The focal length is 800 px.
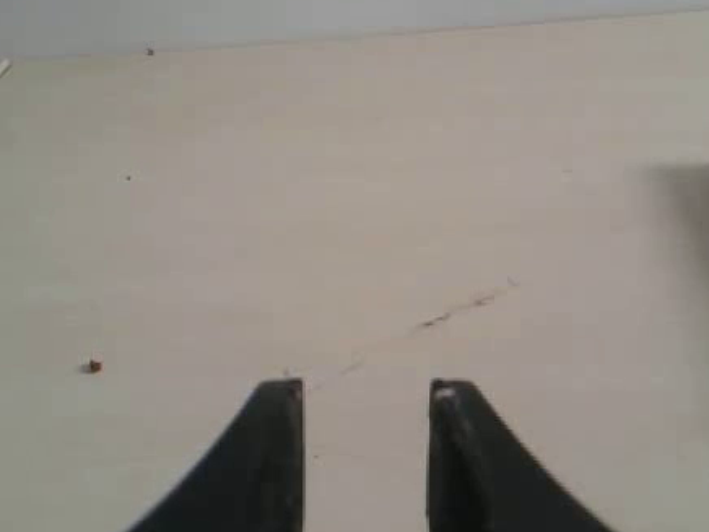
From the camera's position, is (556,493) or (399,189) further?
(399,189)

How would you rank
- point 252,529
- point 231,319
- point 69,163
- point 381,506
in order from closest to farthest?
point 252,529 < point 381,506 < point 231,319 < point 69,163

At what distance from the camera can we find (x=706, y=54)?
0.57 metres

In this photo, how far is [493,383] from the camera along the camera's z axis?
35.0cm

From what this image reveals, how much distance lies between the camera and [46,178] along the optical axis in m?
0.53

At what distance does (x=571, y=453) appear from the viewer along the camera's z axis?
0.32 m

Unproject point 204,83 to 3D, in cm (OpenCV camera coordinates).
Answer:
(-11.9, -14.5, 63.0)

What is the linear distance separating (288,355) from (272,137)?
217 millimetres

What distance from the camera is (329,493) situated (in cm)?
31.7

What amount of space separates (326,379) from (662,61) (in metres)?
0.37

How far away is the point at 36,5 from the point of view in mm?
664

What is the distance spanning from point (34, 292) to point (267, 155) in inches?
6.74

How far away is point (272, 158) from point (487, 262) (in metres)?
0.18

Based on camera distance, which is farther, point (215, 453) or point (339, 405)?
point (339, 405)

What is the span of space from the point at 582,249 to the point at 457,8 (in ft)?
1.04

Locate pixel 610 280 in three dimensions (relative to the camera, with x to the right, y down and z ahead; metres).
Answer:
(0.126, 0.007, 0.394)

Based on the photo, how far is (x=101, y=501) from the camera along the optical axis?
1.071 ft

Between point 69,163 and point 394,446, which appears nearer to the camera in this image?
point 394,446

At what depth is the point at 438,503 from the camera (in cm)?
11.0

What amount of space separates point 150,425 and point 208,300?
0.269 ft

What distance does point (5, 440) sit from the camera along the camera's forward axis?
358 millimetres

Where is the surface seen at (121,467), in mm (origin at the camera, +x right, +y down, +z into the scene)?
(-96, 83, 338)

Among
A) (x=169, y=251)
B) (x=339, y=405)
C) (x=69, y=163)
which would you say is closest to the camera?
(x=339, y=405)
